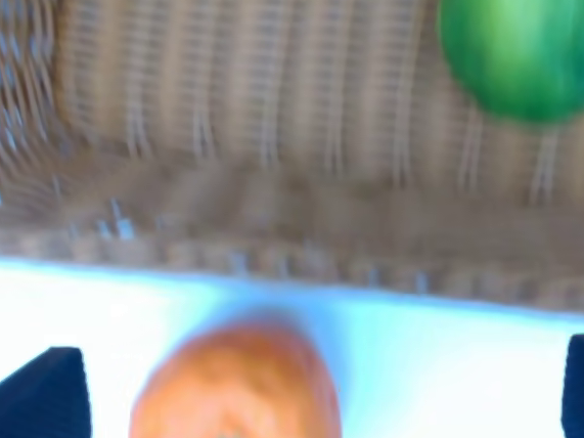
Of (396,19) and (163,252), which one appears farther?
(396,19)

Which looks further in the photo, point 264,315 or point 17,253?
point 264,315

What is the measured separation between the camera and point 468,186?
23.1 centimetres

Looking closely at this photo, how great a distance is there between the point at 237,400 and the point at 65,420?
0.097m

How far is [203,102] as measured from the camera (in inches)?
9.23

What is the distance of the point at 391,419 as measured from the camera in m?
0.251

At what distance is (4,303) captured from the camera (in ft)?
0.851

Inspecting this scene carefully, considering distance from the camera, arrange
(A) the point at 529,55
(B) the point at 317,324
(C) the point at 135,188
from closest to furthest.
(A) the point at 529,55 → (C) the point at 135,188 → (B) the point at 317,324

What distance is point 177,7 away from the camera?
236mm

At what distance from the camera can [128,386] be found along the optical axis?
25.7 centimetres

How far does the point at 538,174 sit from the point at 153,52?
0.151 meters

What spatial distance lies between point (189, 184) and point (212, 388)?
0.069 meters

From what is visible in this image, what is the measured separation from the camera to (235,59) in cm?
23.4

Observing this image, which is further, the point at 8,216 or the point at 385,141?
the point at 385,141

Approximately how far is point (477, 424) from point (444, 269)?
0.103m

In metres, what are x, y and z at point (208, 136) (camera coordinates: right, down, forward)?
(-0.032, -0.031, 0.236)

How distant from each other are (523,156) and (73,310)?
18.8cm

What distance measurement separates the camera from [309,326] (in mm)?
253

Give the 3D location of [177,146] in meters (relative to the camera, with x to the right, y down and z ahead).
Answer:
(-0.044, -0.028, 0.236)

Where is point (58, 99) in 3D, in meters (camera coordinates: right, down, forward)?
(-0.088, -0.045, 0.236)

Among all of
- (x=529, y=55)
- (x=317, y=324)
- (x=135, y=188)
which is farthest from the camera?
(x=317, y=324)

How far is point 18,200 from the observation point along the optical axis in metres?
0.191

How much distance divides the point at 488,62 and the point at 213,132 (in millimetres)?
104
